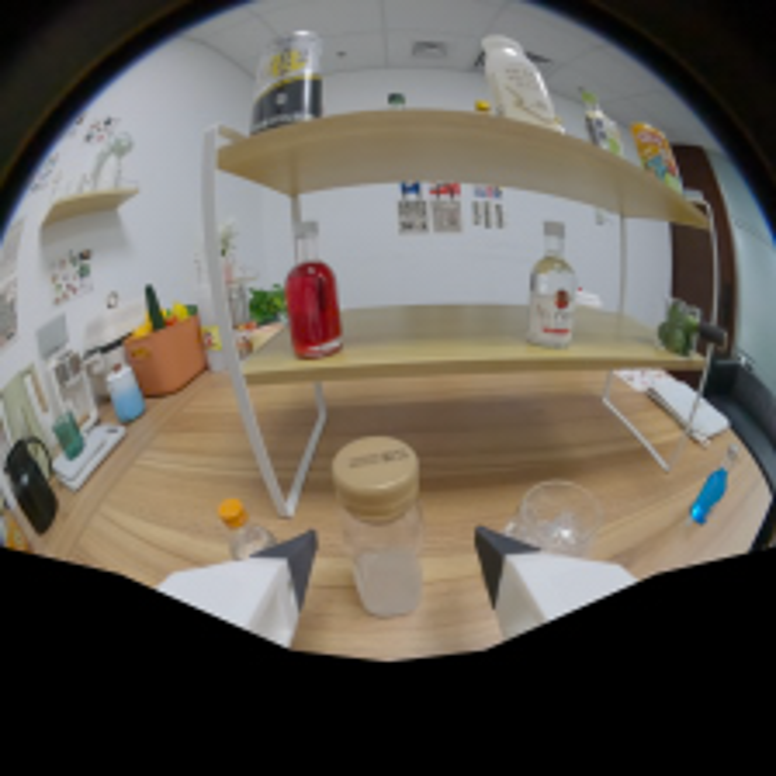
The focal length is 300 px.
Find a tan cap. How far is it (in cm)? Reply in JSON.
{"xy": [375, 479], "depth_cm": 12.1}
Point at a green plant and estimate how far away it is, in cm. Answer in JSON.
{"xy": [265, 306], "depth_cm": 129.7}
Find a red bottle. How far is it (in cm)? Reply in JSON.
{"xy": [310, 285], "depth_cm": 19.4}
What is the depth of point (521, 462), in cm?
32.8
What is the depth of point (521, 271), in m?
1.85
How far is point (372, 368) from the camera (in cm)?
20.0
